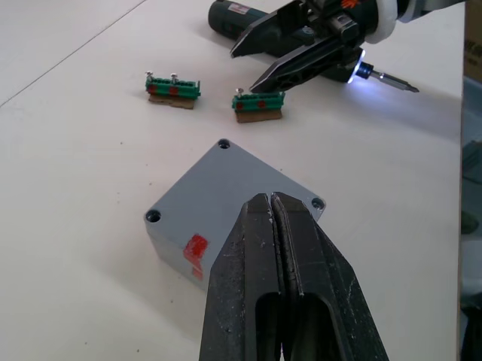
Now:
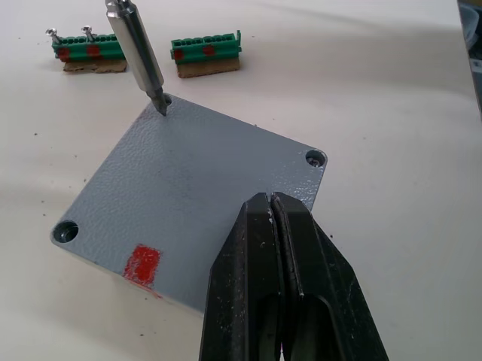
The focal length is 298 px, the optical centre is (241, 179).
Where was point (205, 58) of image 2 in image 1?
[256, 110]
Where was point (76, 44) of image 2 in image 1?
[163, 84]
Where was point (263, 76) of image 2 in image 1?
[298, 131]
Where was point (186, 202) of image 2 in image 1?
[230, 213]
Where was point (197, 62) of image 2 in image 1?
[249, 112]
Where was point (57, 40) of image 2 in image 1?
[150, 79]
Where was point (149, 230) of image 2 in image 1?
[204, 226]
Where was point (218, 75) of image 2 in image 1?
[263, 124]
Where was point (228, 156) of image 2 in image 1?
[263, 189]
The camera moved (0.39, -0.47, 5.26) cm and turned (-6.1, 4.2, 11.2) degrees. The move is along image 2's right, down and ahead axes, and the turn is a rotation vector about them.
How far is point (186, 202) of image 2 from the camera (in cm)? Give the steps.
In image 1: (230, 213)
Lens distortion: small
With the camera's turn undone = (230, 213) rotated by (6.1, -4.2, -11.2) degrees = (212, 185)
Disparity in x = 212 - 186 = 26 px
Pixels from centre = 212 - 241 = -29 px
Depth = (focal length * move right - pixels from centre * move ahead) / disparity = (298 * 0.39 - (-29) * 5.26) / 26 = (116.22 - (-152.54)) / 26 = 268.76 / 26 = 10.3 cm
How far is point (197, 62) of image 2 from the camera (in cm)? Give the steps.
In image 1: (249, 112)
Lens distortion: small
With the camera's turn undone = (249, 112) rotated by (6.1, -4.2, -11.2) degrees = (210, 80)
Disparity in y = 80 - 62 = 18 px
Pixels from centre = 80 - 179 = -99 px
Depth = (focal length * move down - pixels from centre * move ahead) / disparity = (298 * (-0.47) - (-99) * 5.26) / 18 = (-140.06 - (-520.74)) / 18 = 380.68 / 18 = 21.1 cm
